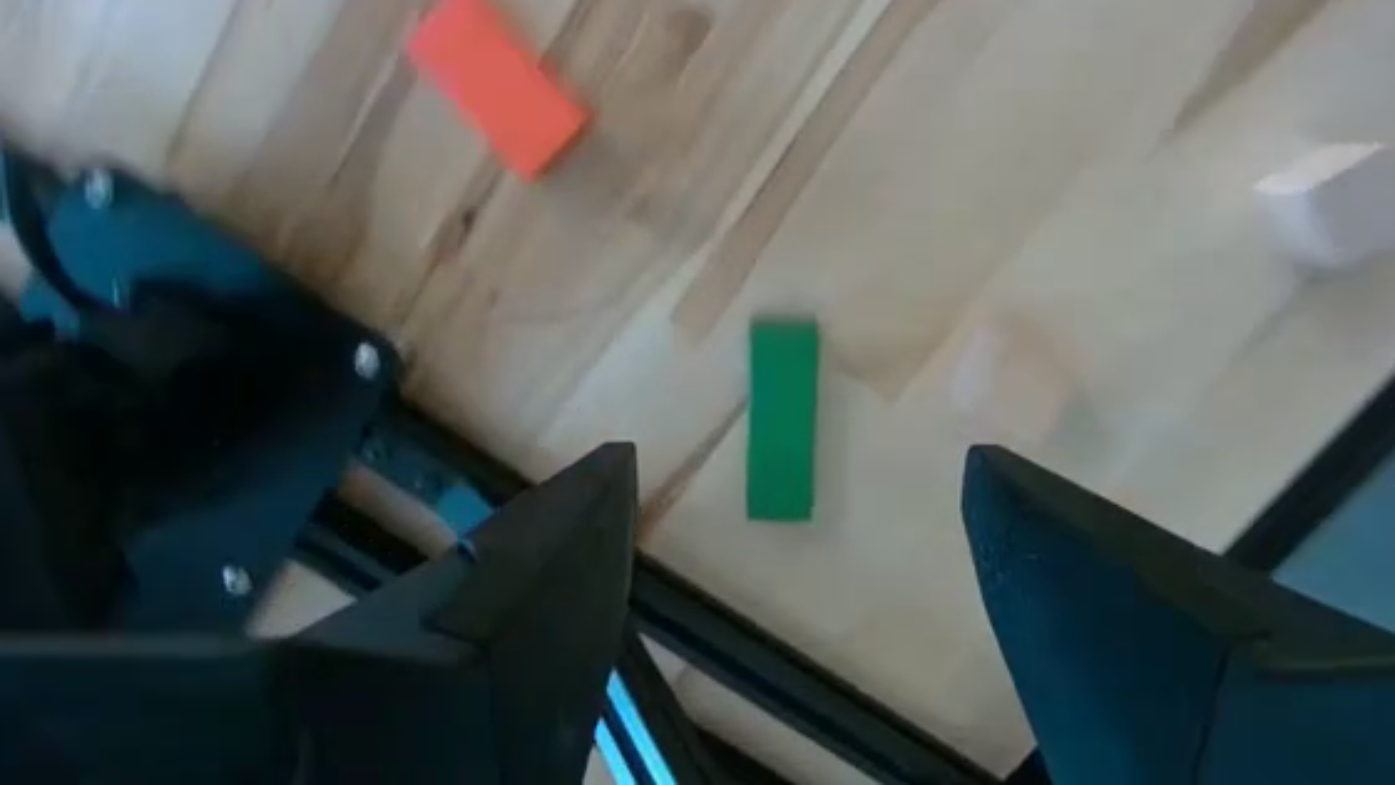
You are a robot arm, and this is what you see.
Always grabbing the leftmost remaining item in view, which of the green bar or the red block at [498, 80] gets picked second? the green bar
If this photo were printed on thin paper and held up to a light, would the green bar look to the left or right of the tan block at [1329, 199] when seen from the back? right
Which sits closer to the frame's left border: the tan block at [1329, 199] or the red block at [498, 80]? the red block
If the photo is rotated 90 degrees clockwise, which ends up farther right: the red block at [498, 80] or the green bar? the red block
